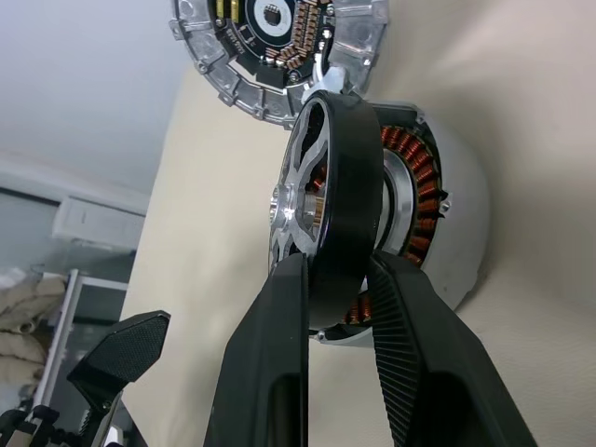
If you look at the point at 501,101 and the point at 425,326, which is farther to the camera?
the point at 501,101

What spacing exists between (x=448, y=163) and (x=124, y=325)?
16.3cm

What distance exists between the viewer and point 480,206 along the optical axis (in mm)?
116

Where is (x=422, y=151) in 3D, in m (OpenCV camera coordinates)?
(0.040, -0.022, 0.115)

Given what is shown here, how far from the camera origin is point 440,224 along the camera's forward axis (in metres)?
0.108

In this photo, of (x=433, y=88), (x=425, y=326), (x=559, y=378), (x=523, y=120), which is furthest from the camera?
(x=433, y=88)

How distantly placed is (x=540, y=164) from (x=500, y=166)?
0.013 metres

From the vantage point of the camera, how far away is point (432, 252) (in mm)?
108

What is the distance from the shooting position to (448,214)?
0.109 metres

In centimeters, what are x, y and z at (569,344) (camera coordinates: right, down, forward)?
(7.0, 3.1, 9.3)

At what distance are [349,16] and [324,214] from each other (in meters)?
0.081

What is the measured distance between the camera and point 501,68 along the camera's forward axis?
0.129 metres

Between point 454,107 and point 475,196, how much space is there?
0.047 meters

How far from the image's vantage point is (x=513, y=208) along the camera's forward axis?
0.376ft

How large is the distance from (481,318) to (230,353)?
0.085m

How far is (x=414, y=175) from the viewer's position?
0.115 metres

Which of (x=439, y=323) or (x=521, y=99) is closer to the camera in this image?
(x=439, y=323)

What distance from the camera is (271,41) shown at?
0.491 ft

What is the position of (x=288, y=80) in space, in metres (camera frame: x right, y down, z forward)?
(-0.003, -0.061, 0.157)

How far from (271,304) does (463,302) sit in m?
0.080

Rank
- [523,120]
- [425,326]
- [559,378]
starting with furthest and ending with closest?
[523,120] → [559,378] → [425,326]

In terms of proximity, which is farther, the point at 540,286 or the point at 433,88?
the point at 433,88

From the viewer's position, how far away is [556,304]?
9.7 centimetres
